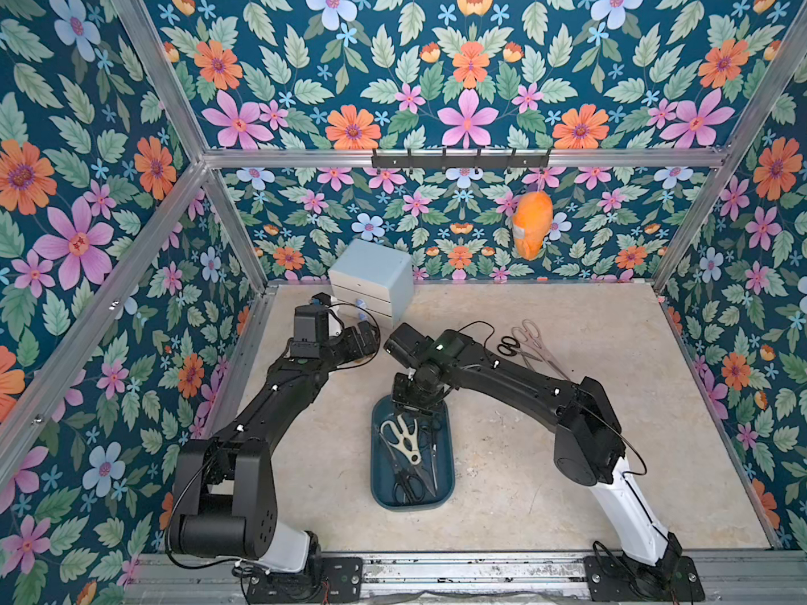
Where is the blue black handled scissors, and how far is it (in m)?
(403, 489), 0.846 m
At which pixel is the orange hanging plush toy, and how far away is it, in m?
(532, 225), 0.988 m
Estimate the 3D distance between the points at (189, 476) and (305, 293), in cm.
81.1
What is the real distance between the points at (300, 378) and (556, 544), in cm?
57.5
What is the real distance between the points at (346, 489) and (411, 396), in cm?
26.2
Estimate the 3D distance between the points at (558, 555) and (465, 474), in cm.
22.6
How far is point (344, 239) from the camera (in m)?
1.15
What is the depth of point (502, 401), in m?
0.62
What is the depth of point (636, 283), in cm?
124.2
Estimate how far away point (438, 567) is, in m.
0.77
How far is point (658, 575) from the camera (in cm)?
63.7
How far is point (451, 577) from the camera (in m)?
0.76
